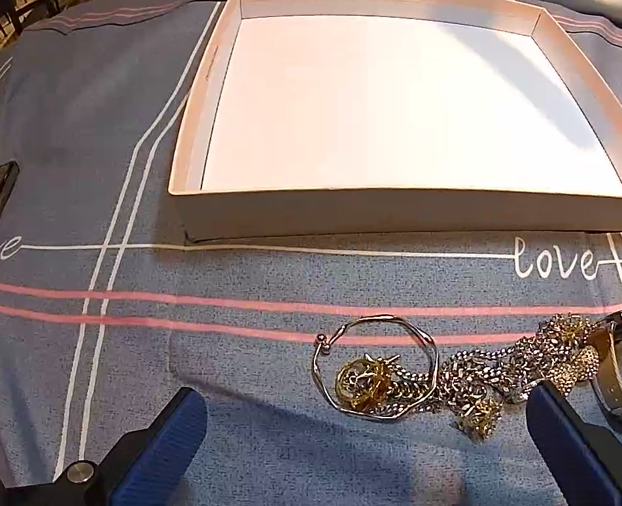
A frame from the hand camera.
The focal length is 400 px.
What's the z-distance of the spot at (576, 197) from the camera? Answer in cm. 17.7 centimetres
Depth to the spot at (453, 334), please. Answer in cm. 17.7 centimetres
Roughly how much farther back than the spot at (521, 391) is the spot at (573, 23)? Answer in cm. 17.4 centimetres
Say how far the spot at (453, 334) is from the spot at (573, 23). Answer in cm. 41.4 centimetres
whether the spot at (186, 231) is farther from the viewer than the spot at (163, 395)
True or false? true
What's the length of the vector from the spot at (521, 391) to the spot at (576, 197)? Answer in cm. 10.6 centimetres
What's the z-distance of the spot at (549, 173) from the camera? Answer in cm. 22.9 centimetres
distance from the spot at (549, 173) to the spot at (163, 395)? Answer in cm. 26.2 centimetres
